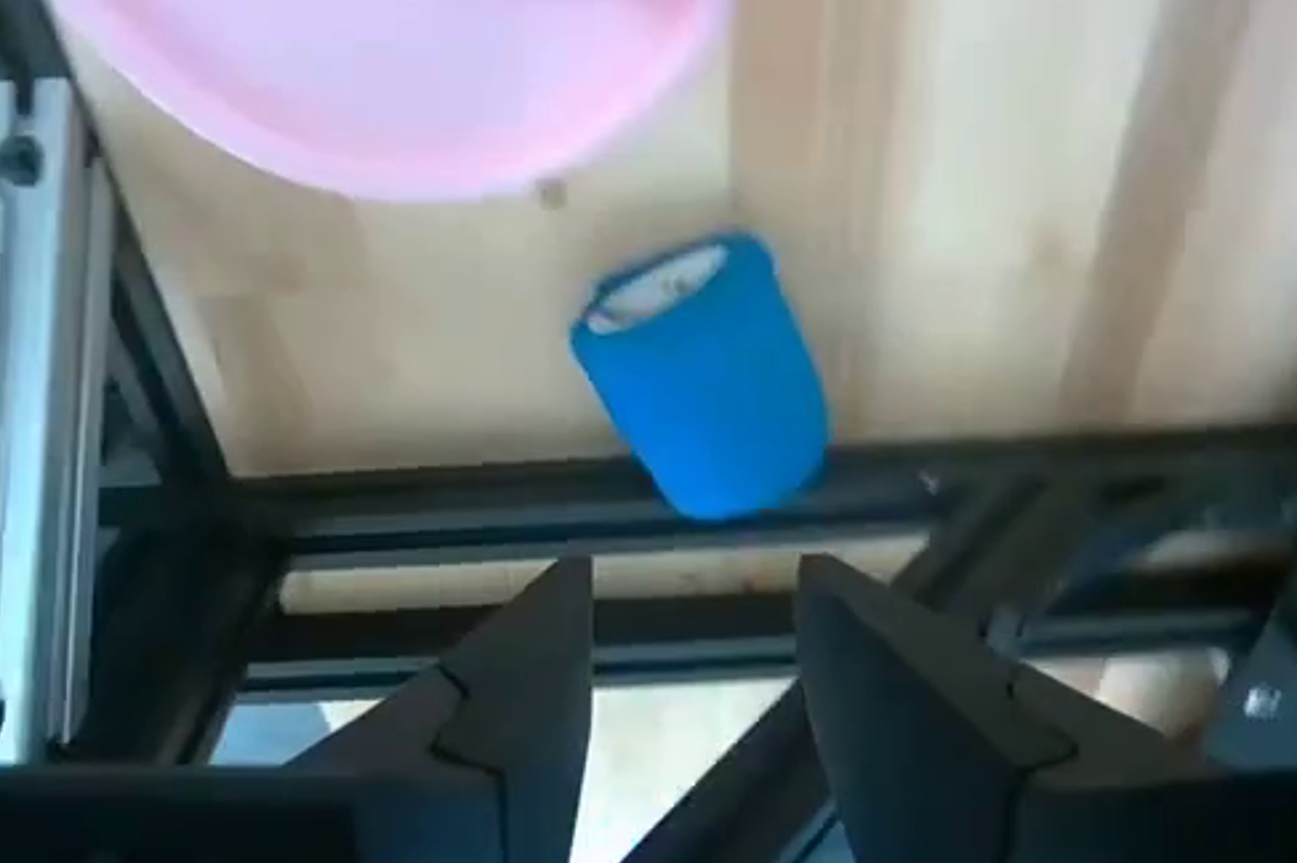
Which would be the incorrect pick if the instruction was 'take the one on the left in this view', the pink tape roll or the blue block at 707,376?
the blue block
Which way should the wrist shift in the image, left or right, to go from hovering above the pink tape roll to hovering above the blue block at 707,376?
right
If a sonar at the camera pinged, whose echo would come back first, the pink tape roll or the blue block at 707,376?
the pink tape roll
